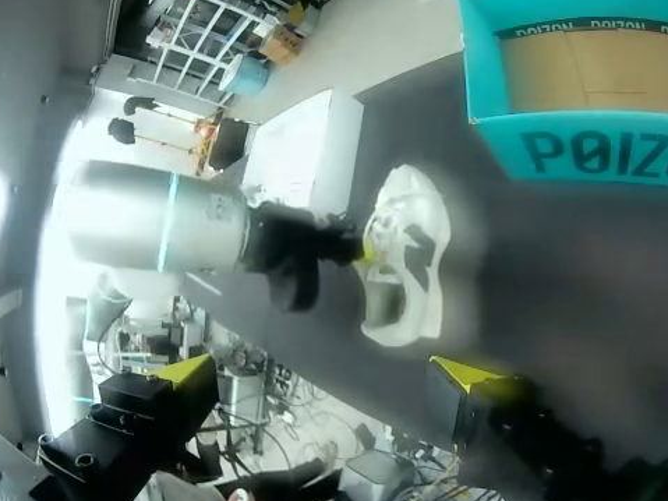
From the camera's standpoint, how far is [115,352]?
56.78 inches

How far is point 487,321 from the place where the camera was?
0.365 metres

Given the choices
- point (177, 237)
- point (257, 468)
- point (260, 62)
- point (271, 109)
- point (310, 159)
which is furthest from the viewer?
point (260, 62)

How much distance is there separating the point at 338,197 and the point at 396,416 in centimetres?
43.4

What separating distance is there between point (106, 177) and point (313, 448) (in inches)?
77.42

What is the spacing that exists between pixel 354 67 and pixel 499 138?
212.2cm

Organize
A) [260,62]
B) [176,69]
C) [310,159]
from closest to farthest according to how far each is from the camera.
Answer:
1. [310,159]
2. [260,62]
3. [176,69]

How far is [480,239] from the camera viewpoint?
0.395m

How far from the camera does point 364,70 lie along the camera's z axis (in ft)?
6.145

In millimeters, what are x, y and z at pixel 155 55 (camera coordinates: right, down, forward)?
(-2971, -3309, 3464)

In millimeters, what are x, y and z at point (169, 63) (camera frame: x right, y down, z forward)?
(-2672, -3086, 3559)

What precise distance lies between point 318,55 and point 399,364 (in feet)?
9.473

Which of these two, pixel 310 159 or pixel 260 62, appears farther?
pixel 260 62

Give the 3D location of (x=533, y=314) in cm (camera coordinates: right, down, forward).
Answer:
(26.2, 8.3, 31.6)

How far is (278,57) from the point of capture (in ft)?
8.987

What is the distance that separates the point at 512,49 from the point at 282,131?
0.645 meters

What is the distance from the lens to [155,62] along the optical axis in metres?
3.586

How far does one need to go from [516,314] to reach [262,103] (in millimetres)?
3552

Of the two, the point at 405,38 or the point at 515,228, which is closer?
the point at 515,228

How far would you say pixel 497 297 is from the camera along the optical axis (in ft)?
1.181

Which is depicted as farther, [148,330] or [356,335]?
[148,330]

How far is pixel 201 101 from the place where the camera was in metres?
4.203

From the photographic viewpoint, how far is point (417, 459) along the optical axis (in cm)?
96.1
